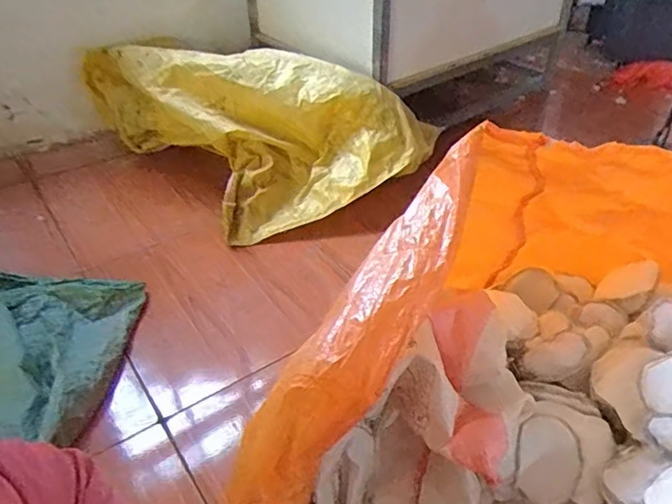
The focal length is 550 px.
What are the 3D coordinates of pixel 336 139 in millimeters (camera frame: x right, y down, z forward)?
(2, -352, 1724)

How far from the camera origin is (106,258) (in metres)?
1.617

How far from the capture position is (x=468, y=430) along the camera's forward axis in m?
0.774

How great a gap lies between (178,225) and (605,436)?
1.312 m

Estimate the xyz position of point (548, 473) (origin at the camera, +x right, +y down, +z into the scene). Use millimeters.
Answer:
(337, 352, 853)

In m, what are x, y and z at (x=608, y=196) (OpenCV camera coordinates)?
(0.542, -0.111, 1.060)

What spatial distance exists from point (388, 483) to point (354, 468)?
0.236ft

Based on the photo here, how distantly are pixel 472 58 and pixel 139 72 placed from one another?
45.35 inches

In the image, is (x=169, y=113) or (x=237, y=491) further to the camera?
(x=169, y=113)

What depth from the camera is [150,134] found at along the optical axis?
1796 mm

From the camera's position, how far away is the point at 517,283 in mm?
1194

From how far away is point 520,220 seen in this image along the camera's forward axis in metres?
1.047

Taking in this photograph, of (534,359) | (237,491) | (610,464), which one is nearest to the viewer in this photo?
(237,491)

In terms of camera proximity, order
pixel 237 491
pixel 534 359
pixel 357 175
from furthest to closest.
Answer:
1. pixel 357 175
2. pixel 534 359
3. pixel 237 491

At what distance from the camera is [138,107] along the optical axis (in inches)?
68.46

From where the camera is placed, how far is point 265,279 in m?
1.611

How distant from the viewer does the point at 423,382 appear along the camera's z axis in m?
0.813

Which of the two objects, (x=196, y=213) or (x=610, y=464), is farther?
(x=196, y=213)

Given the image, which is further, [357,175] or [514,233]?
[357,175]

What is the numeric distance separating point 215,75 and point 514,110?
1.415 meters

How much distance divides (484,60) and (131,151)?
1.321 m

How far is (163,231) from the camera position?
169.3 centimetres

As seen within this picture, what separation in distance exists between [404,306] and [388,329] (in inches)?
1.48
